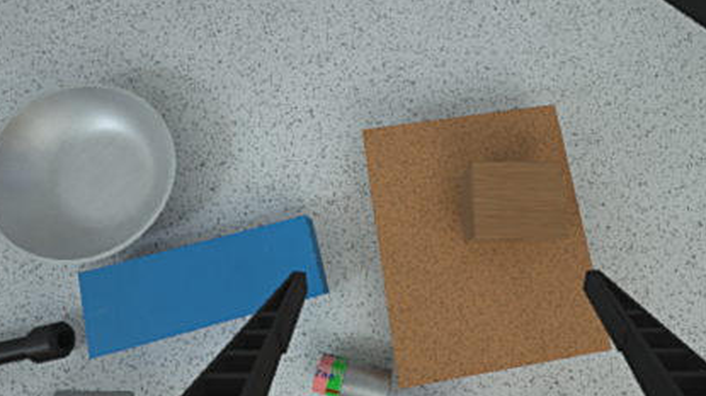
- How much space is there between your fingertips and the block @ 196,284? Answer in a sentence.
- The Euclidean distance from the gripper fingertips to the block @ 196,284 is 21.1 centimeters.
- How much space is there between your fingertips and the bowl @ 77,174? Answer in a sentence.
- The Euclidean distance from the gripper fingertips to the bowl @ 77,174 is 31.7 centimeters.
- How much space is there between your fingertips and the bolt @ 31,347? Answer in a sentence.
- The Euclidean distance from the gripper fingertips to the bolt @ 31,347 is 29.7 centimeters.
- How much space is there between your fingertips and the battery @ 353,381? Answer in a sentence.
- The Euclidean distance from the gripper fingertips to the battery @ 353,381 is 17.3 centimeters.
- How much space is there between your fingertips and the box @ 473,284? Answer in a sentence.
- The Euclidean distance from the gripper fingertips to the box @ 473,284 is 14.4 centimeters.
